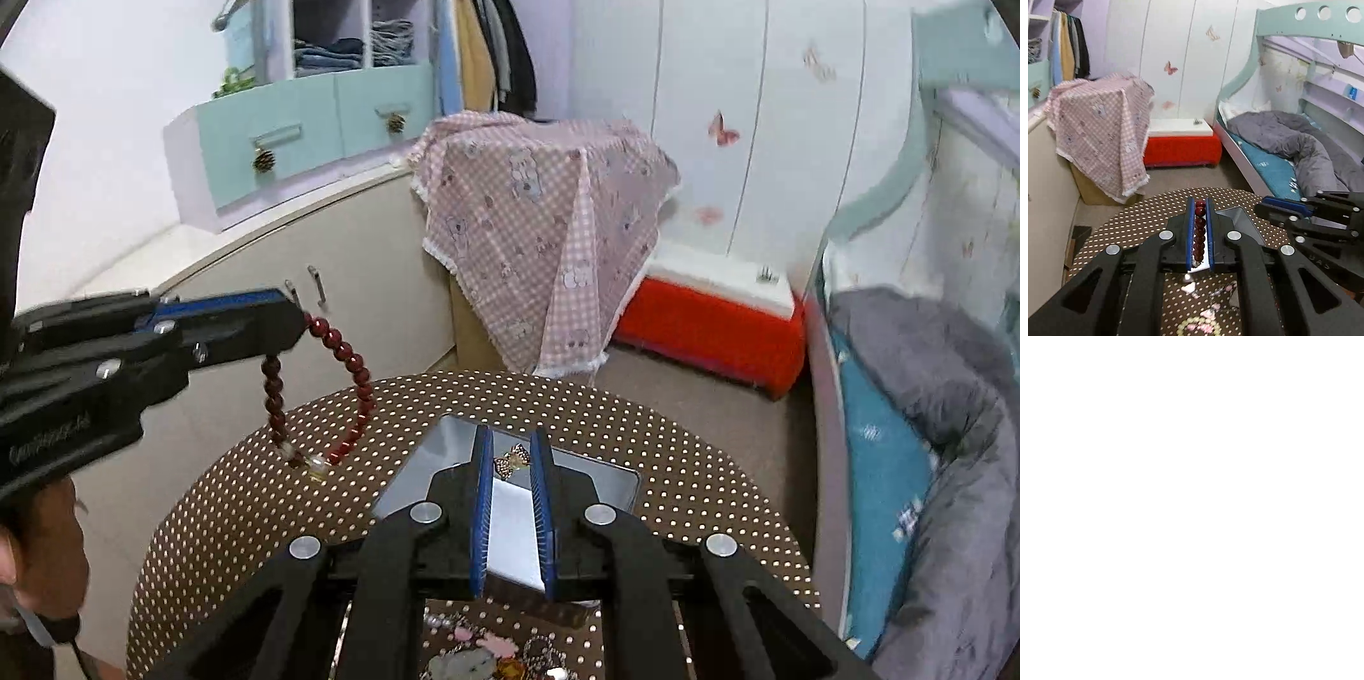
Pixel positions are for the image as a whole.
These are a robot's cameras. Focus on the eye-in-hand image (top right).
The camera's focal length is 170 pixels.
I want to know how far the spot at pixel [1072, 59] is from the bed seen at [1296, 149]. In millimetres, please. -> 1661 mm
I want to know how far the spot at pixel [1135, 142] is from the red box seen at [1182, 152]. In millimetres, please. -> 643 mm
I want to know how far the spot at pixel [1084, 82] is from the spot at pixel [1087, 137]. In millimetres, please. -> 437 mm
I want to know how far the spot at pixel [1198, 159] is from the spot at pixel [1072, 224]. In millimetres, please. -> 1179 mm
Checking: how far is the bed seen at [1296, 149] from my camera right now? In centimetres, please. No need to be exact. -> 105 cm
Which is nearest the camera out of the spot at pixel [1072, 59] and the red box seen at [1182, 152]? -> the spot at pixel [1072, 59]
